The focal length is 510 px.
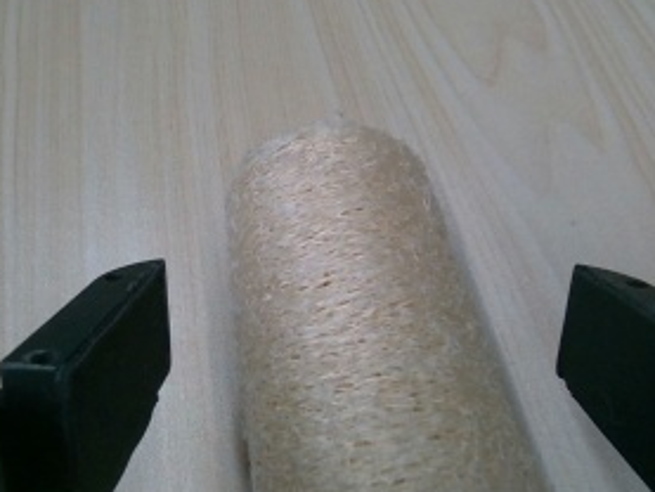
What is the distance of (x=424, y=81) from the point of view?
0.165 m

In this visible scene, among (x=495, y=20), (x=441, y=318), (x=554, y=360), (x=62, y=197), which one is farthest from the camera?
(x=495, y=20)

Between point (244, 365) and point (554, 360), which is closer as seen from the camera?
point (244, 365)

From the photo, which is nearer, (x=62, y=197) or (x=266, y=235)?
(x=266, y=235)

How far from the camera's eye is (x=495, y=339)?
0.421 ft

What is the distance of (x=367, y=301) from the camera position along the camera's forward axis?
8.3 cm

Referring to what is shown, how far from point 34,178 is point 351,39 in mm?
111

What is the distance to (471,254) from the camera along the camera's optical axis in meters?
0.138

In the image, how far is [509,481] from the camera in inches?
2.90

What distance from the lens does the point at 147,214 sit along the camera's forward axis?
14.7cm

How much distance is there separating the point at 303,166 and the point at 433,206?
29 millimetres

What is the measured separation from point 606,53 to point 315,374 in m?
0.151

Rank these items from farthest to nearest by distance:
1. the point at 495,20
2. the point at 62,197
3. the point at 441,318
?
the point at 495,20 > the point at 62,197 > the point at 441,318

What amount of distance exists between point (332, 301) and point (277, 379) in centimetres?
1.6

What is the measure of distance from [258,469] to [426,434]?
30 mm

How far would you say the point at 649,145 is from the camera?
0.152m

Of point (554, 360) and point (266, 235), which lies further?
point (554, 360)

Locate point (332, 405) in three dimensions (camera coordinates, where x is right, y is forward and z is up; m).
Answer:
(0.001, 0.077, -0.024)

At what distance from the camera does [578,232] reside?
14.0 cm

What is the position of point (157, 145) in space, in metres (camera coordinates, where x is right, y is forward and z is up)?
(-0.053, 0.158, 0.031)

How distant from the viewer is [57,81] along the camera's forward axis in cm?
17.1

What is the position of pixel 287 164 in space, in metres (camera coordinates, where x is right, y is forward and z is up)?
(-0.008, 0.099, 0.016)

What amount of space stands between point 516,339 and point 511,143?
2.35 inches
